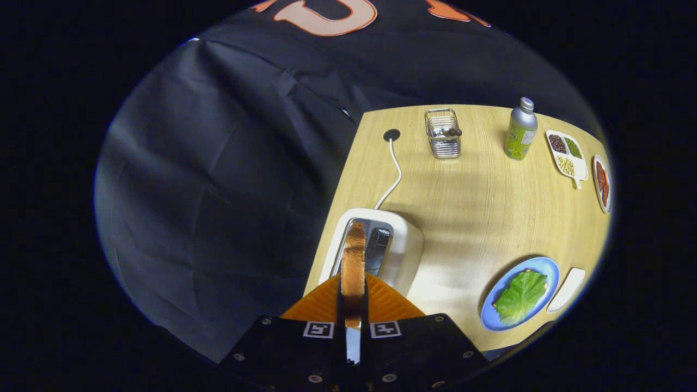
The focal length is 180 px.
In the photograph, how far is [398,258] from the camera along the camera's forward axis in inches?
8.93

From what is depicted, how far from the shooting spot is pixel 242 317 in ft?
1.569

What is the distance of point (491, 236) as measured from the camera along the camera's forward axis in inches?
11.32

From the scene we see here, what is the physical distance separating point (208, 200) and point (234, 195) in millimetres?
106

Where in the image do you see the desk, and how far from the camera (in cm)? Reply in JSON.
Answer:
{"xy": [479, 207], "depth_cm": 32.4}

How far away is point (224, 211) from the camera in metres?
0.514

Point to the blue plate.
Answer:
(551, 269)

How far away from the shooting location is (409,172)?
450 mm

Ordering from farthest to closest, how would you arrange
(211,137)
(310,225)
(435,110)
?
(310,225), (211,137), (435,110)

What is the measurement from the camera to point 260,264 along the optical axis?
23.73 inches

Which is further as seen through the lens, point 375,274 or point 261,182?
point 261,182

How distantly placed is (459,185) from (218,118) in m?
0.813

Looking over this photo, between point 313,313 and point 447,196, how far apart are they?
0.390 m

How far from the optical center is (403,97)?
652 millimetres

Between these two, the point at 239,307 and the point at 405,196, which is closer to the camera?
the point at 405,196

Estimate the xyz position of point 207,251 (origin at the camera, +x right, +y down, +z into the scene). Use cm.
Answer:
(-50.4, 19.1, 44.0)

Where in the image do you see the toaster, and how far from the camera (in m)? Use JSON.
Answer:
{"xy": [400, 239], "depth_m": 0.234}

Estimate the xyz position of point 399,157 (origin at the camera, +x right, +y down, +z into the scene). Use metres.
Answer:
(0.132, -0.151, 0.481)

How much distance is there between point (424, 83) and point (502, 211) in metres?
0.590

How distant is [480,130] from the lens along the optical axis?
0.362 m
